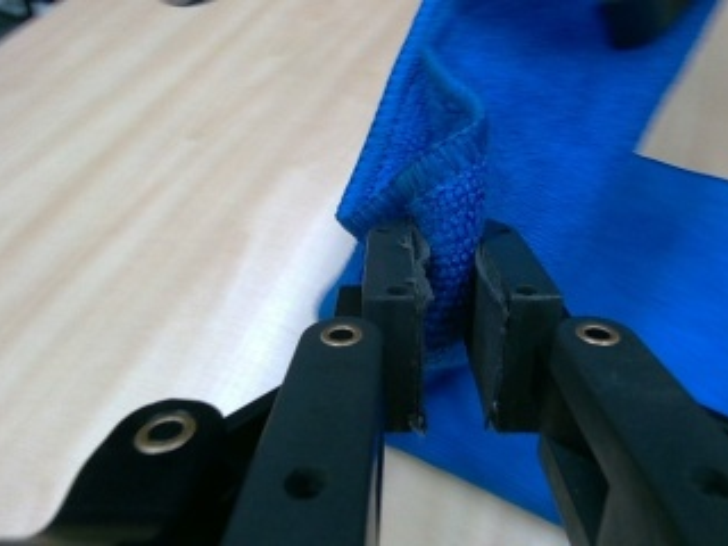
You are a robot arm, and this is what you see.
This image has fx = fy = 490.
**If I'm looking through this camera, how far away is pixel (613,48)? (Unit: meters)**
0.120 meters

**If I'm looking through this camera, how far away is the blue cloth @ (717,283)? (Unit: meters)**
0.175 meters

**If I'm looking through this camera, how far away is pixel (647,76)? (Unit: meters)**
0.119 meters

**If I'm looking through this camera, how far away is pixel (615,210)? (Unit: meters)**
0.200 meters

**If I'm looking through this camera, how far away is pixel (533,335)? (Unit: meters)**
0.078 meters

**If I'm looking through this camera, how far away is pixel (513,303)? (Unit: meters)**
0.077 meters

